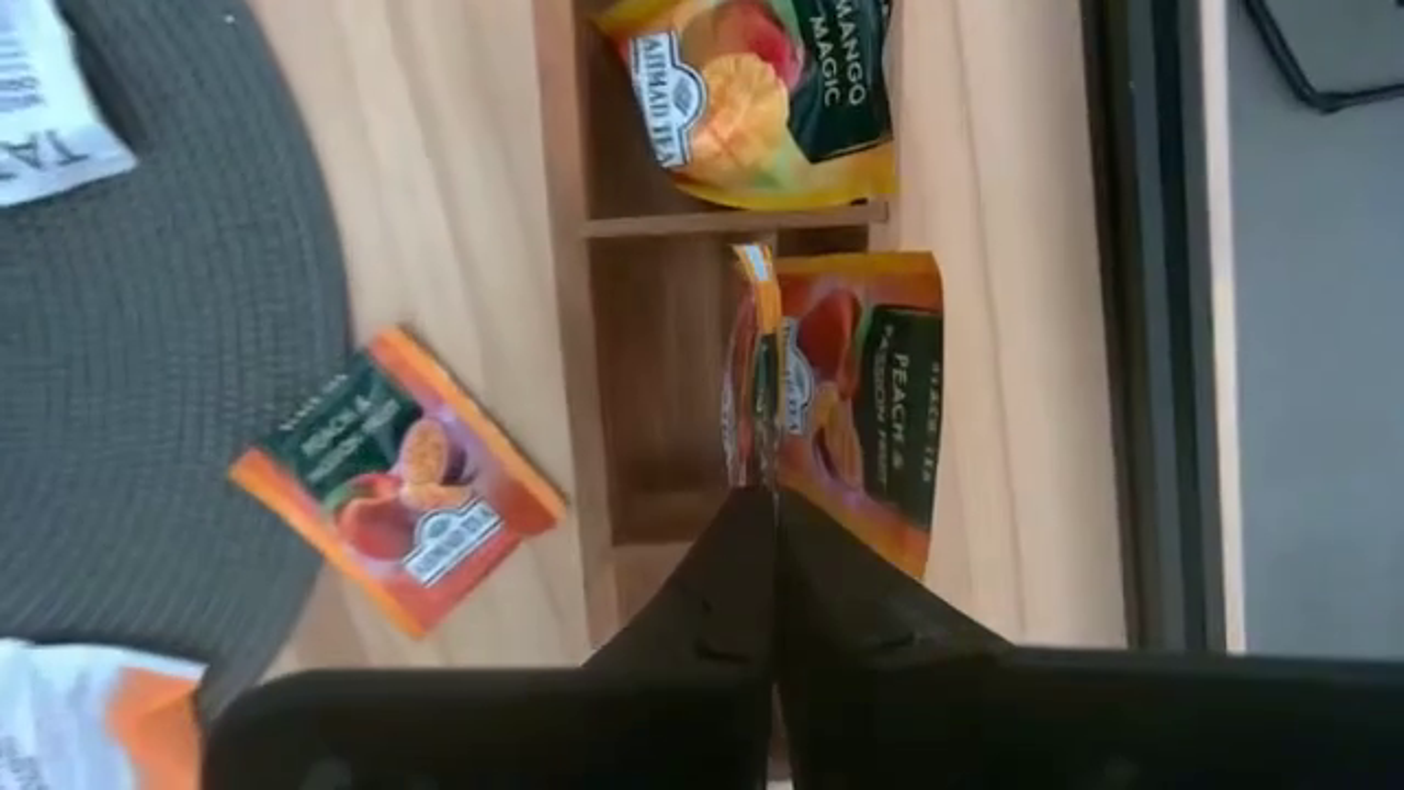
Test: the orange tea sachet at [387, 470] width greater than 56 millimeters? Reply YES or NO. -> YES
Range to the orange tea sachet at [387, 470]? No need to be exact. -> Approx. 21 centimeters
